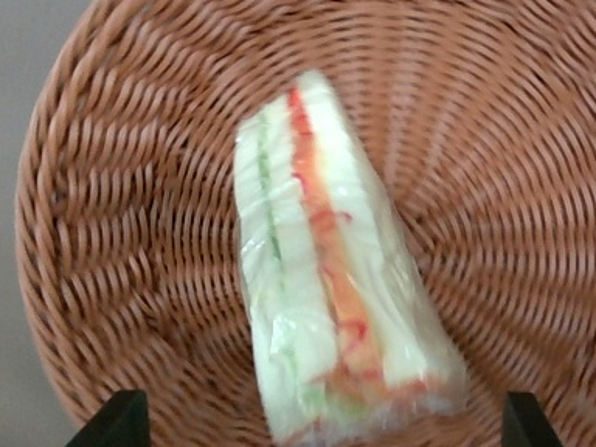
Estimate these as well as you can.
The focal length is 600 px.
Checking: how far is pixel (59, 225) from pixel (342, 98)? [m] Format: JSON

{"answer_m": 0.131}

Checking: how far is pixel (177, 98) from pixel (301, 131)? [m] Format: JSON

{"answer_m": 0.078}

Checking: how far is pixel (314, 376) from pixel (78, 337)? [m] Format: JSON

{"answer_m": 0.140}

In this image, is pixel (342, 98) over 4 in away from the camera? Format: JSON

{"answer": true}

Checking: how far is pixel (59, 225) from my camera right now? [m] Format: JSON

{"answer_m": 0.263}

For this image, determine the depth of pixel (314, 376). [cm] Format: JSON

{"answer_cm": 16.9}

